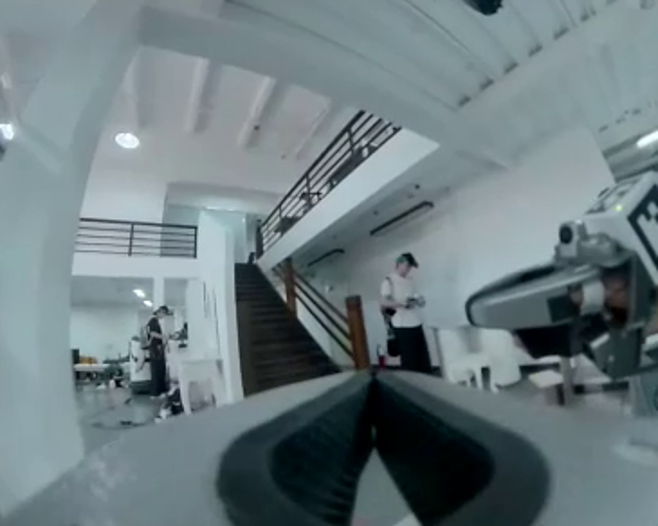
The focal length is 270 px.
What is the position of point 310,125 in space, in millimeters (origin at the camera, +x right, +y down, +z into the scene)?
(-499, -3406, 6302)

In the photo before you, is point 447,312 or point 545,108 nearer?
point 545,108

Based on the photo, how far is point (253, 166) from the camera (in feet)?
22.546

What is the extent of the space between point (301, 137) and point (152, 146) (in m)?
3.686

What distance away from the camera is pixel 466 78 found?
5.764 feet

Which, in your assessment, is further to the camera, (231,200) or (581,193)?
(231,200)

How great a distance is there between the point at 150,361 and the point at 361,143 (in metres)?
4.644

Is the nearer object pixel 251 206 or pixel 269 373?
pixel 269 373

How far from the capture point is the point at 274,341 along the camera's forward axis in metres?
3.918

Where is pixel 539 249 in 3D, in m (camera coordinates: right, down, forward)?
(2.373, -0.124, 2.565)

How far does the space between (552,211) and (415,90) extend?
2.092 m

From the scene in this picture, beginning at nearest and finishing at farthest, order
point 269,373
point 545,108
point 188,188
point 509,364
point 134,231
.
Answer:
point 545,108
point 509,364
point 269,373
point 134,231
point 188,188

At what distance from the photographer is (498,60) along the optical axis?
1550 mm

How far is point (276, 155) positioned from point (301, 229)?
3.746m

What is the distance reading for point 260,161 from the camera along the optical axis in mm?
6978

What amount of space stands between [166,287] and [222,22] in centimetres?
529.6

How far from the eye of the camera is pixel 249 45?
1204 mm

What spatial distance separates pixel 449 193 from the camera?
355.4cm

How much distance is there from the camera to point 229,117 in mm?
5817

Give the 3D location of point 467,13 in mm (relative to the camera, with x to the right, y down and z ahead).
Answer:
(848, -1601, 1205)

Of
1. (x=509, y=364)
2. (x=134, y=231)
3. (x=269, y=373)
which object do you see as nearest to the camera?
(x=509, y=364)

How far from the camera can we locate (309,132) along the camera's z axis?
6522mm

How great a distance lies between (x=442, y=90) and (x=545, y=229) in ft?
6.428
